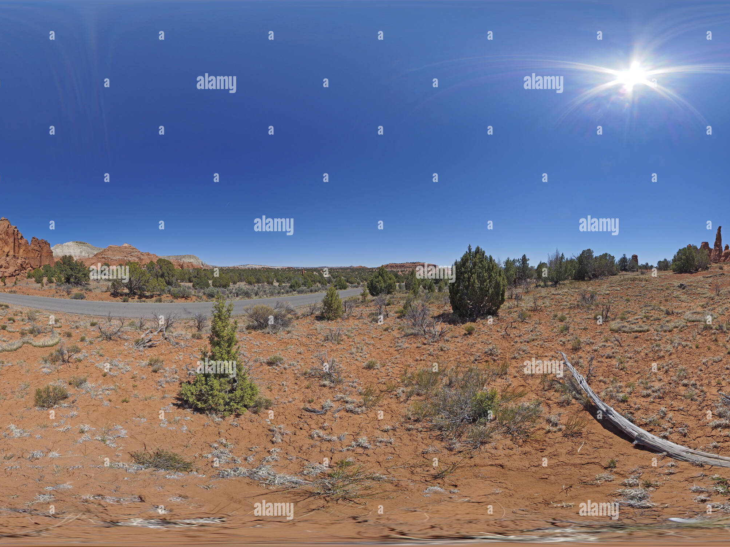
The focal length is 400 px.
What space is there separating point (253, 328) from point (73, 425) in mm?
9459

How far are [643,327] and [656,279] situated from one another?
2513cm

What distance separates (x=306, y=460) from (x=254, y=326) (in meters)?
11.9

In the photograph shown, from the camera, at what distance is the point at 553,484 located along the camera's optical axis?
5846 millimetres

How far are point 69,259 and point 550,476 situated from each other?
3046 inches

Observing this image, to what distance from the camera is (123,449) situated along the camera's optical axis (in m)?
8.29

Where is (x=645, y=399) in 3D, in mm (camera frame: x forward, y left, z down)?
(8677, -6908, 3117)

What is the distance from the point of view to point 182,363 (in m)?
13.7

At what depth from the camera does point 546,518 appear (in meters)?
4.51

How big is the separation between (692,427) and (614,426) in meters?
1.56

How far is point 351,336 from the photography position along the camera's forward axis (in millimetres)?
17113

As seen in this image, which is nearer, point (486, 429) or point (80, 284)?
point (486, 429)

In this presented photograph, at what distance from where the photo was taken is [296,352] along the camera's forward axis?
583 inches

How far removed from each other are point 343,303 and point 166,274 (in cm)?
3436

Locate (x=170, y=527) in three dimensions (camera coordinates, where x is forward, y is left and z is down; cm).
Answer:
(464, 197, 269)

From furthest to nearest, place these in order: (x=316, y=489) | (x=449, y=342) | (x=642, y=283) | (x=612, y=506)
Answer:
(x=642, y=283), (x=449, y=342), (x=316, y=489), (x=612, y=506)

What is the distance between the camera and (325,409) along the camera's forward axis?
9.93 meters

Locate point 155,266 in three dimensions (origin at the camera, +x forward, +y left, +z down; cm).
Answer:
(6621, 3011, -94)

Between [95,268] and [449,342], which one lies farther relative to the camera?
[95,268]

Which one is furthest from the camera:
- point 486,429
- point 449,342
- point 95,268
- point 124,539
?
point 95,268

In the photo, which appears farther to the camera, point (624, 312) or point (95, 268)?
point (95, 268)

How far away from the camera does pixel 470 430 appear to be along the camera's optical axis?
26.5 feet

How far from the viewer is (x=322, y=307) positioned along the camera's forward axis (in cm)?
2582
